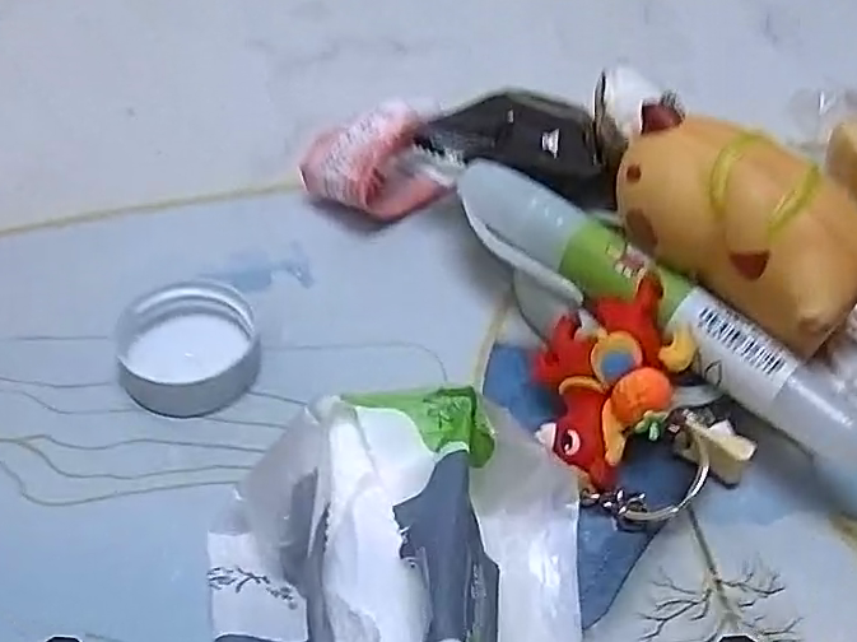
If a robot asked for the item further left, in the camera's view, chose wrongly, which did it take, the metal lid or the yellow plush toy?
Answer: the yellow plush toy
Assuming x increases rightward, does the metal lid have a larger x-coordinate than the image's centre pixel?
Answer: no
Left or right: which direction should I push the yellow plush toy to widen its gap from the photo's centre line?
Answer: right
